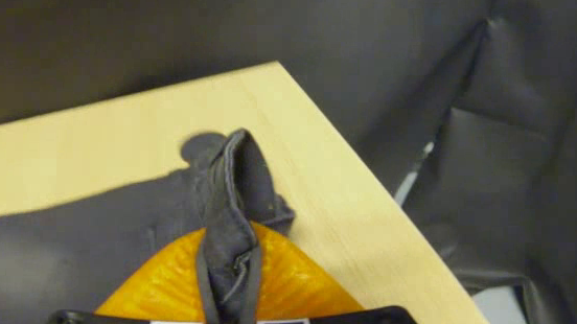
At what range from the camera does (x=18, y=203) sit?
25.2 cm

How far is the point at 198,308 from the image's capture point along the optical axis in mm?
91

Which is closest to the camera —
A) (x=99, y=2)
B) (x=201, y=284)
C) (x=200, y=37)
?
(x=201, y=284)

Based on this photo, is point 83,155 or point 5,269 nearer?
point 5,269

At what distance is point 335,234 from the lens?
245 mm

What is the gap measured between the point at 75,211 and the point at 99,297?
0.099m

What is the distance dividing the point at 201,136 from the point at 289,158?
3.51 inches

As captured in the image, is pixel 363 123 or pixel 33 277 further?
pixel 363 123

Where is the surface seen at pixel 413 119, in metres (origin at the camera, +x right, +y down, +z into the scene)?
(0.224, -0.074, 0.567)

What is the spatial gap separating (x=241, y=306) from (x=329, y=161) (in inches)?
8.48

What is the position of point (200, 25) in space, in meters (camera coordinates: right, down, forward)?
(-0.097, -0.172, 0.338)

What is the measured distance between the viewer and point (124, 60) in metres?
0.337

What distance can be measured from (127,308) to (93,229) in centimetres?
18.6

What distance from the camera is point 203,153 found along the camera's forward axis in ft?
0.960

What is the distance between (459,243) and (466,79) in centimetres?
50.6

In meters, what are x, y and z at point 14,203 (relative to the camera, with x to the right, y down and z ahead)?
(-0.262, 0.065, 0.251)

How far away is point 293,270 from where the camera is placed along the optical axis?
4.54 inches

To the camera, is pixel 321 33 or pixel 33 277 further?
pixel 321 33

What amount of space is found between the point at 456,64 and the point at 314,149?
1.180 ft

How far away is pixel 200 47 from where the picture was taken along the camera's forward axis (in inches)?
14.15

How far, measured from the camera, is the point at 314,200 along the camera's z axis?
0.885 feet

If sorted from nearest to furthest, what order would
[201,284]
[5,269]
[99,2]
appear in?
[201,284] → [5,269] → [99,2]

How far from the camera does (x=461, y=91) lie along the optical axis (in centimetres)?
55.8
